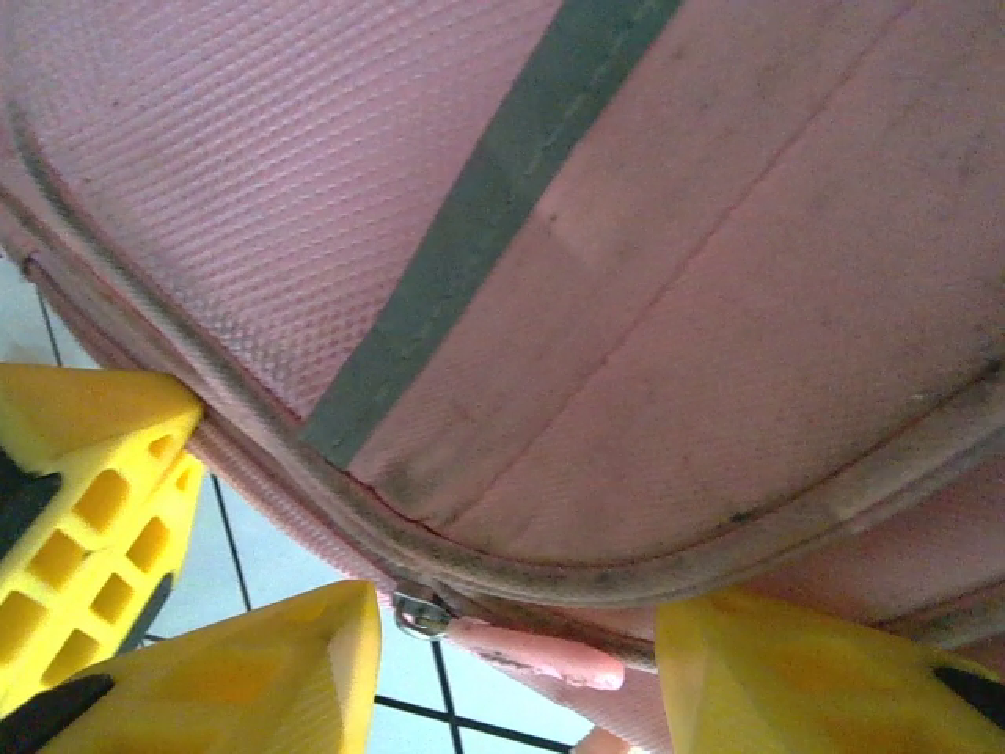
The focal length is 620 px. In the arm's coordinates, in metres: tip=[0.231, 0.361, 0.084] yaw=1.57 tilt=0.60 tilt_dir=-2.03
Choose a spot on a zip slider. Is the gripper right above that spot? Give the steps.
Zip slider: at (424, 616)
Where the gripper would land: (524, 604)
Error right in the picture: about -0.021 m
Error up in the picture: about -0.009 m
Picture right, in the arm's axes = (cos(yaw), sin(yaw)) = (cos(1.57), sin(1.57)) = (0.001, 1.000)
Picture up, in the arm's axes = (-sin(yaw), cos(yaw)) = (-1.000, 0.001)
Move = error right * picture right + error up * picture up = -0.021 * (0.001, 1.000) + (-0.009) * (-1.000, 0.001) = (0.009, -0.021) m
Goal = tip + move = (0.231, 0.361) + (0.009, -0.021) = (0.240, 0.340) m
Distance to move = sqrt(0.009^2 + (-0.021)^2) = 0.023 m
Lined up (within 0.02 m)? 0.023 >= 0.02, so no
